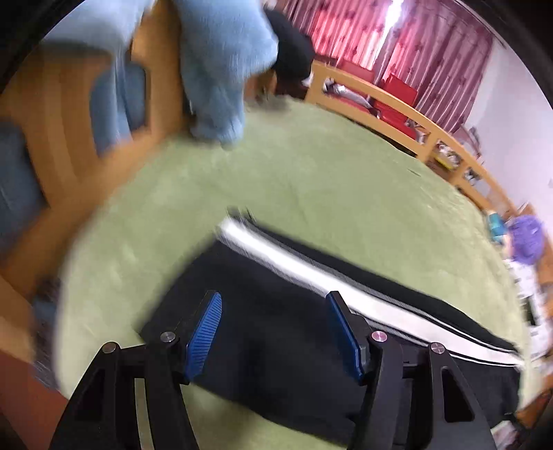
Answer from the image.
### Camera distance of point <102, 145> in mm?
222mm

### In this picture, how far from the camera is point <272, 217> in mm?
344mm

### dist point <102, 145> to point <200, 285> in mm?
265mm

### Kindly provide the distance between point <385, 151> and point <373, 149>. (in mm)
83mm

